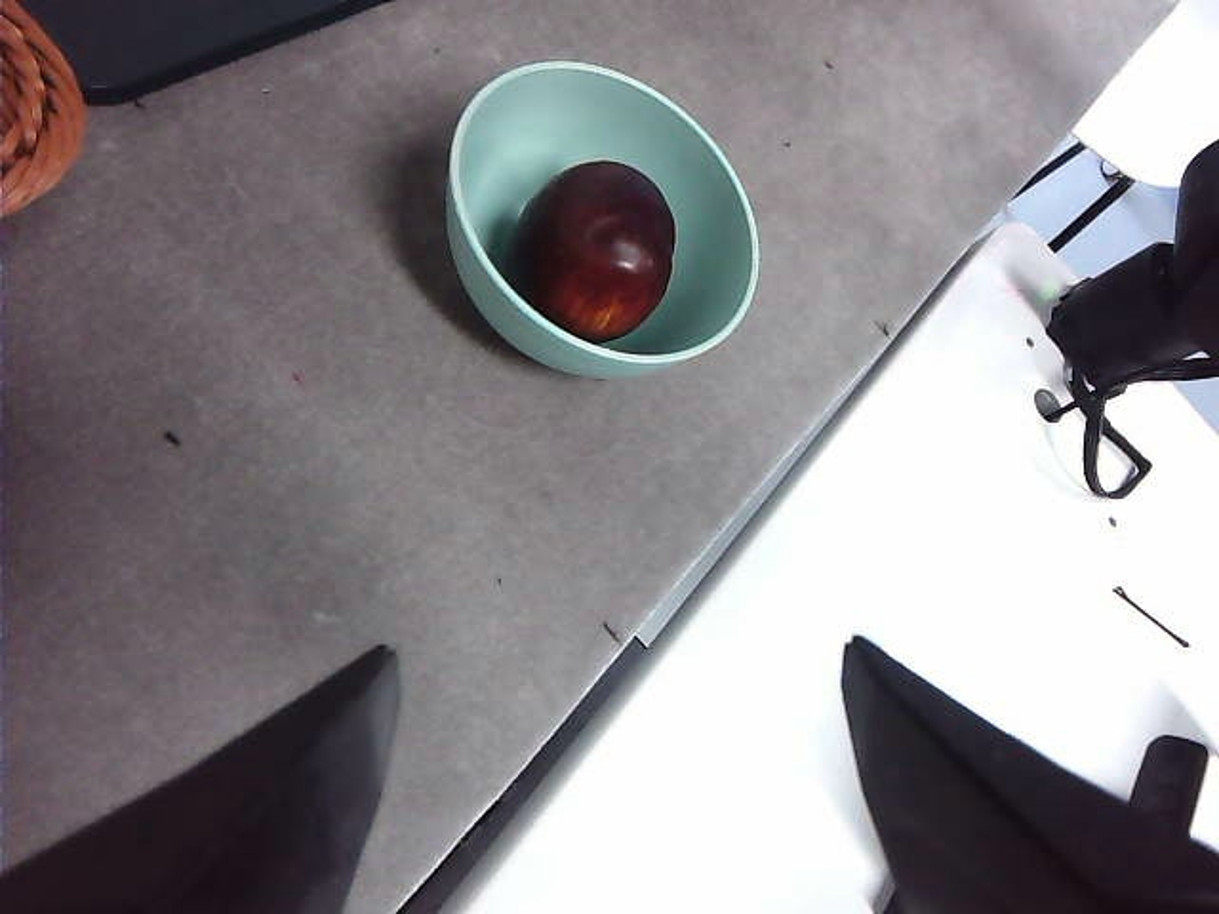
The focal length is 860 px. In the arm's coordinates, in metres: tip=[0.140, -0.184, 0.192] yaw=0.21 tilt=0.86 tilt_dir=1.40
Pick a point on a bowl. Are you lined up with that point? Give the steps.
Bowl: pixel (492, 155)
Where the gripper would land, going straight down: (404, 769)
Error right in the image ≈ 0.005 m
Error up in the image ≈ 0.219 m
Image right, in the arm's axes = (cos(yaw), sin(yaw)) = (cos(0.21), sin(0.21)) = (0.978, 0.208)
Image up, in the arm's axes = (-sin(yaw), cos(yaw)) = (-0.208, 0.978)
Move = error right * image right + error up * image up = 0.005 * (0.978, 0.208) + 0.219 * (-0.208, 0.978) = (-0.041, 0.215) m
Target = tip + move = (0.140, -0.184) + (-0.041, 0.215) = (0.099, 0.031) m
Distance to move = sqrt((-0.041)^2 + 0.215^2) = 0.219 m
Lined up (within 0.02 m)? 0.219 >= 0.02, so no
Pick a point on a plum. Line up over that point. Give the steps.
Plum: pixel (595, 250)
Where the gripper would land, going straight down: (404, 769)
Error right in the image ≈ 0.037 m
Error up in the image ≈ 0.165 m
Image right, in the arm's axes = (cos(yaw), sin(yaw)) = (cos(0.21), sin(0.21)) = (0.978, 0.208)
Image up, in the arm's axes = (-sin(yaw), cos(yaw)) = (-0.208, 0.978)
Move = error right * image right + error up * image up = 0.037 * (0.978, 0.208) + 0.165 * (-0.208, 0.978) = (0.002, 0.169) m
Target = tip + move = (0.140, -0.184) + (0.002, 0.169) = (0.142, -0.015) m
Distance to move = sqrt(0.002^2 + 0.169^2) = 0.169 m
Lined up before moving (within 0.02 m)? 0.169 >= 0.02, so no
